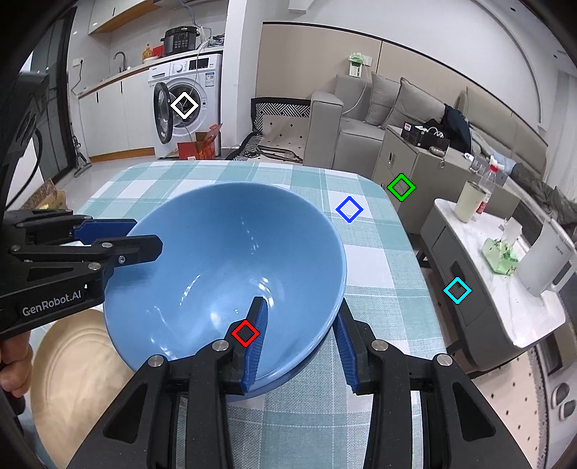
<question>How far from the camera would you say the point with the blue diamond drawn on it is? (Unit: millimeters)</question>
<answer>376</answer>
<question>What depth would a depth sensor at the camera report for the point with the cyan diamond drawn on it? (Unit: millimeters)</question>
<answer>514</answer>
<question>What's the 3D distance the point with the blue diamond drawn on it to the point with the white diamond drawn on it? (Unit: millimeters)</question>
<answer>1562</answer>
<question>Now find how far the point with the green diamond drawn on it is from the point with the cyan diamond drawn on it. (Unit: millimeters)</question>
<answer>478</answer>
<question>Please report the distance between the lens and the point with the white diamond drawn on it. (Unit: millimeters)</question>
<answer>1183</answer>
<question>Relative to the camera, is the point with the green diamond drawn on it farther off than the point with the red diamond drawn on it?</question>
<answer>yes</answer>
